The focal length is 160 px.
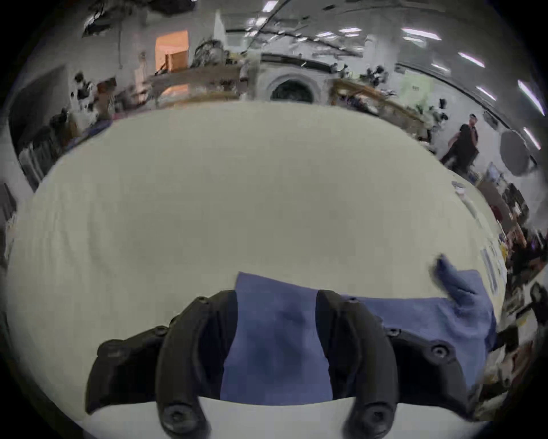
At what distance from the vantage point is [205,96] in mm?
1186

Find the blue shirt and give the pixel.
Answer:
(275, 335)

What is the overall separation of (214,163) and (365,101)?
186.62 inches

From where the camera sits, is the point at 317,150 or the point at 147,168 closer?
the point at 147,168

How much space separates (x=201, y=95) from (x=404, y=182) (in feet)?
5.873

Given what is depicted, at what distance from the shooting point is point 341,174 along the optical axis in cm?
30.3

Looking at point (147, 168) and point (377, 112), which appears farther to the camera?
point (377, 112)

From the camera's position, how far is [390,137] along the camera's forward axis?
568mm

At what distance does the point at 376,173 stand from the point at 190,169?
0.400 metres

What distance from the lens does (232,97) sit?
1.122 m

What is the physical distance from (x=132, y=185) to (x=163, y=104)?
155.5 centimetres

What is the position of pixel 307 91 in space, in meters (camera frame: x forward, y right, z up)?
(1.029, 0.267, 1.032)

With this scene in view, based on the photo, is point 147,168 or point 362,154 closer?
point 147,168

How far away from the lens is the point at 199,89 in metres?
1.198

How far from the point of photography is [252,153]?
0.301 m

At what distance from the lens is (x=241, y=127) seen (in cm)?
37.2

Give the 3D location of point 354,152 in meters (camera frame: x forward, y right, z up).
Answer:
(0.366, 0.207, 0.176)

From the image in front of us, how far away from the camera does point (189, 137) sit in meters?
0.316
